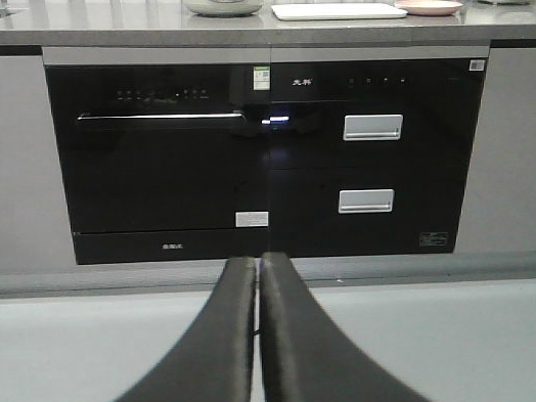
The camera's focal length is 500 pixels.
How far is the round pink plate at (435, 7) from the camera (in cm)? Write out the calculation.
True span ≈ 17.4 cm
Opposite edges: (397, 7), (459, 7)
Span in the image = 459 − 397 = 62 px
Depth = focal length × true span / span in the image = 500 × 17.4 / 62 = 140.3 cm
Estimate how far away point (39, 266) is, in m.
1.553
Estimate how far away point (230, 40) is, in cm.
130.4
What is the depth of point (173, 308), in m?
1.542
